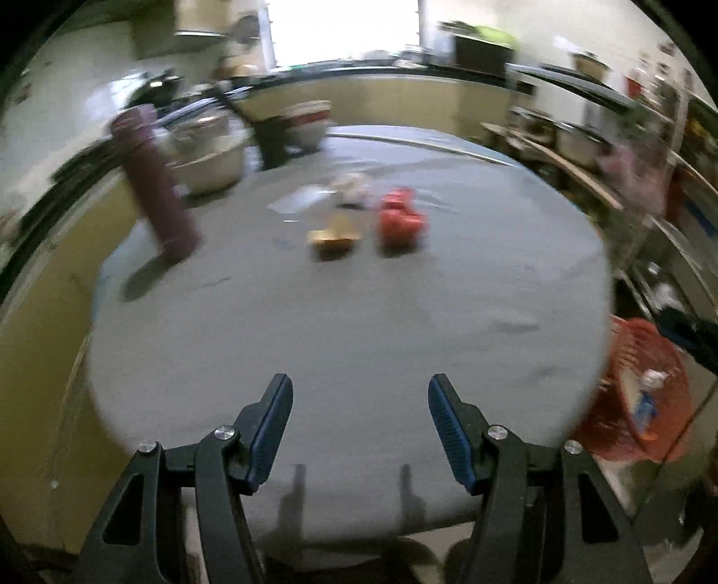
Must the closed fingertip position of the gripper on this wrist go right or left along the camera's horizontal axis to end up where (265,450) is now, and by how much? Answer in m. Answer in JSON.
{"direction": "left", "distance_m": 0.030}

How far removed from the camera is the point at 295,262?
300 millimetres

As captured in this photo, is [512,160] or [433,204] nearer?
[433,204]

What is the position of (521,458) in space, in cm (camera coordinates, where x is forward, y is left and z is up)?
(6.0, -4.7, -4.3)

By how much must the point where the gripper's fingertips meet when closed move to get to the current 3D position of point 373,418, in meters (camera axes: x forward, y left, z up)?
(0.058, -0.012, -0.045)

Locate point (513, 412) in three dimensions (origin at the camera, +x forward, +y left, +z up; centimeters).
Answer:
(18.0, -12.2, -8.1)

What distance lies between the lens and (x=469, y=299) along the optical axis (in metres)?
0.252

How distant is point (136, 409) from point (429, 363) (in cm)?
27.8

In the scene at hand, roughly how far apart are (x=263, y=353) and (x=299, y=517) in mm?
139

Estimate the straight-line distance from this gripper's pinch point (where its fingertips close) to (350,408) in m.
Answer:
0.076

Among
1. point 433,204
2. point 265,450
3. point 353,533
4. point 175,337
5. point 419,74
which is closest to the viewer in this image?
point 265,450

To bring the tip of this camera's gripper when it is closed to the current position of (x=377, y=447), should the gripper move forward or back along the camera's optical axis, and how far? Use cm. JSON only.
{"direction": "forward", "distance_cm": 4.5}

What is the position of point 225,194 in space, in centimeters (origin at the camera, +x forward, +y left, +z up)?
(44.0, 24.5, 21.1)

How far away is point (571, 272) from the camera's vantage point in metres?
0.265

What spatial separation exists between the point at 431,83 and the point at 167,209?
1.555 m

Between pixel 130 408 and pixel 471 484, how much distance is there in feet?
0.950

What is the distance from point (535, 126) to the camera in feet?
2.224

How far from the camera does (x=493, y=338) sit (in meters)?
0.224

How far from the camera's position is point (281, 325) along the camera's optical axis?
9.70 inches

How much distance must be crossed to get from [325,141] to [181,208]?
384 mm

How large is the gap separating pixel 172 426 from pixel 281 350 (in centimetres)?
12.3

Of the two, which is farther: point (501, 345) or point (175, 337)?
point (175, 337)

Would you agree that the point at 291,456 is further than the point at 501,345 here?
No

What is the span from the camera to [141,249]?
14.05 inches

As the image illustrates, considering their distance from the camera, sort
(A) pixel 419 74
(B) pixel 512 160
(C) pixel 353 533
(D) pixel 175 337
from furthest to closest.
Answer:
(A) pixel 419 74 → (B) pixel 512 160 → (D) pixel 175 337 → (C) pixel 353 533

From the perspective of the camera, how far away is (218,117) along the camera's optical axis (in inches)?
14.47

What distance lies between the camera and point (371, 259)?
0.295 meters
